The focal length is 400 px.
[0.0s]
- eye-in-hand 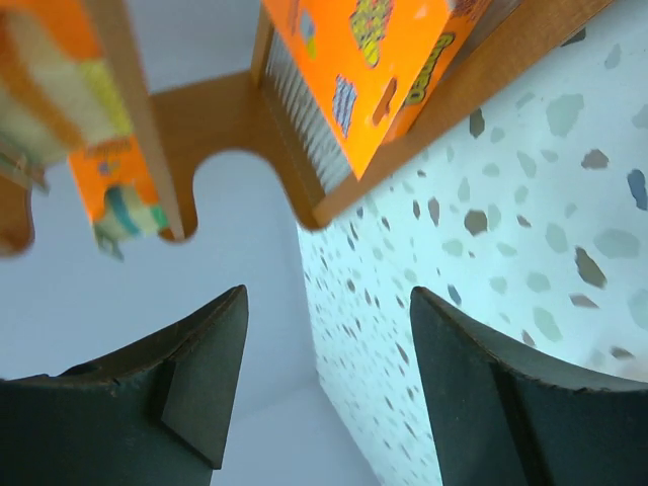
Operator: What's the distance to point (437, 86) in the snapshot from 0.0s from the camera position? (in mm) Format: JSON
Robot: {"answer_mm": 189}
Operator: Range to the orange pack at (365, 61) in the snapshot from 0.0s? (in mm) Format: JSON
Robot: {"answer_mm": 163}
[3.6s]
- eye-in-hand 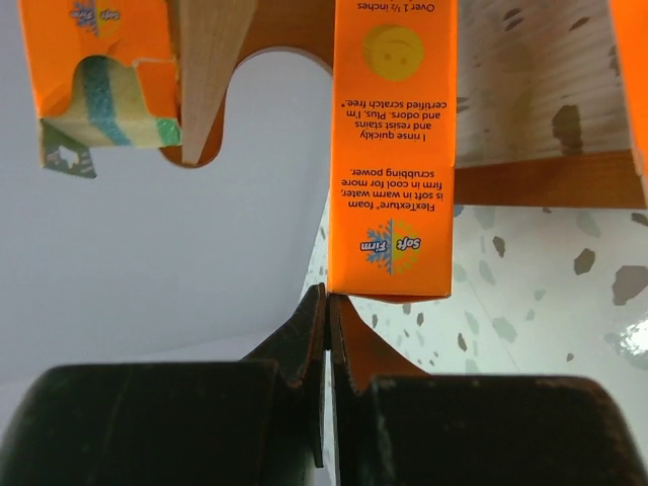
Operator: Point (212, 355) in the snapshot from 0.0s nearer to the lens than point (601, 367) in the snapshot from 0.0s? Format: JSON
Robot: {"answer": true}
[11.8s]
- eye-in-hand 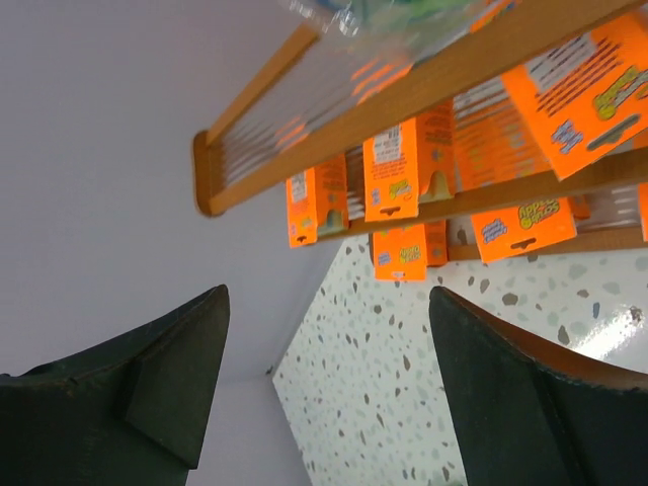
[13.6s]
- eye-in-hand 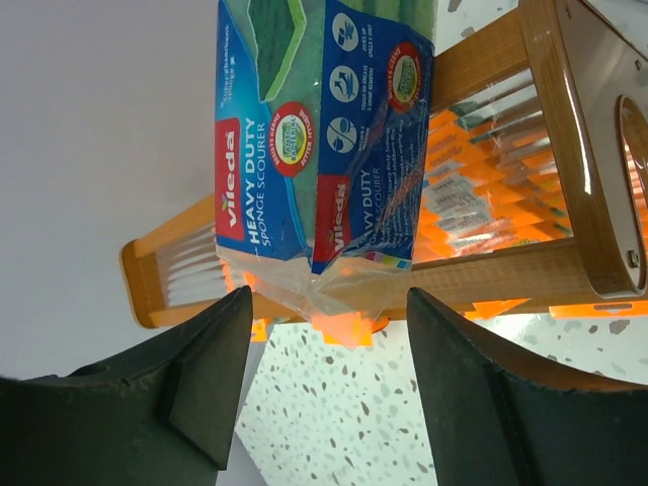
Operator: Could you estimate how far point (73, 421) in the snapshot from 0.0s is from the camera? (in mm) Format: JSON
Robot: {"answer_mm": 51}
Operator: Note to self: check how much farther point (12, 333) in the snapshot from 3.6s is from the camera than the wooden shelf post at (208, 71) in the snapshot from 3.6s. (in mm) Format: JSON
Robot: {"answer_mm": 506}
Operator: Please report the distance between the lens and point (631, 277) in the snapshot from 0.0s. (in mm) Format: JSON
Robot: {"answer_mm": 168}
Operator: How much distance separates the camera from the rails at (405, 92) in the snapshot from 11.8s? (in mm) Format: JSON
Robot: {"answer_mm": 205}
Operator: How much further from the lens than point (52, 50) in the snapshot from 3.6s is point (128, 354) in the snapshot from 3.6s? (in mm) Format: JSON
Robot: {"answer_mm": 650}
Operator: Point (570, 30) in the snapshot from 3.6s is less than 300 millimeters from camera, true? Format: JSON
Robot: {"answer": true}
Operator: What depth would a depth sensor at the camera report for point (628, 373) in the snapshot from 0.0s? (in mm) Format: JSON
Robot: {"answer_mm": 187}
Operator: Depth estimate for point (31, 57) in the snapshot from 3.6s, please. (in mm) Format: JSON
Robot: {"answer_mm": 132}
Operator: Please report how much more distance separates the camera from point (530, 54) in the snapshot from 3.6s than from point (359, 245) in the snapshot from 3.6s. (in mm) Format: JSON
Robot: {"answer_mm": 59}
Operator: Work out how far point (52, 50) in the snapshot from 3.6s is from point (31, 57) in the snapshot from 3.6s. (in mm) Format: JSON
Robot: {"answer_mm": 7}
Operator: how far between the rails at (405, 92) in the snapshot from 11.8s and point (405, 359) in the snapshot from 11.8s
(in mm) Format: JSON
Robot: {"answer_mm": 508}
